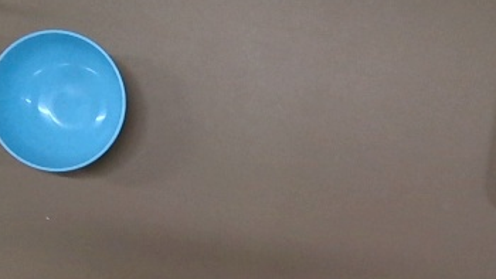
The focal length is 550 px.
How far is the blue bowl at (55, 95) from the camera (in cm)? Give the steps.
Actual span ≈ 13.5 cm
Edge pixels: (55, 30), (55, 170)
Apparent span = 170 − 30 = 140 px
Depth = focal length × actual span ÷ apparent span = 550 × 13.5 ÷ 140 = 53.0 cm
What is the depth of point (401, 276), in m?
0.58
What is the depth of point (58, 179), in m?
0.57
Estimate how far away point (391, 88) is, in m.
0.57
